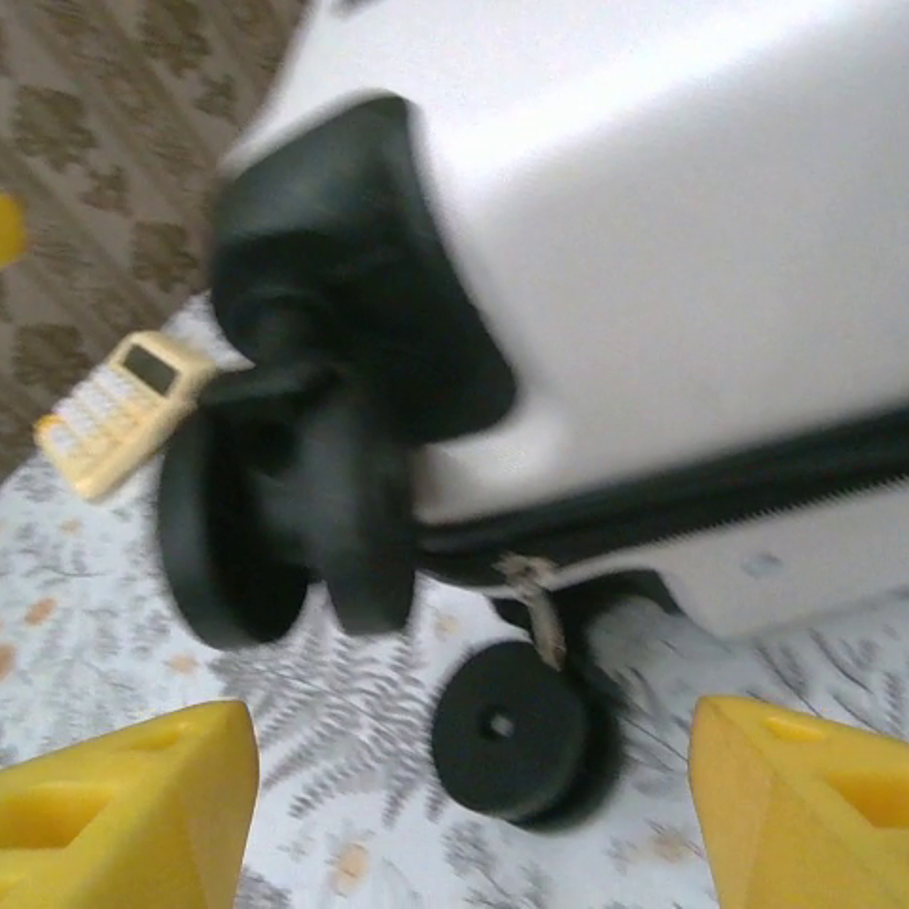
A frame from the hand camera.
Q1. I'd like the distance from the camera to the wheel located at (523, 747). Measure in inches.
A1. Maybe 9.3 inches.

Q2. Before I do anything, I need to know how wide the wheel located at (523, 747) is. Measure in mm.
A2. Close to 63 millimeters.

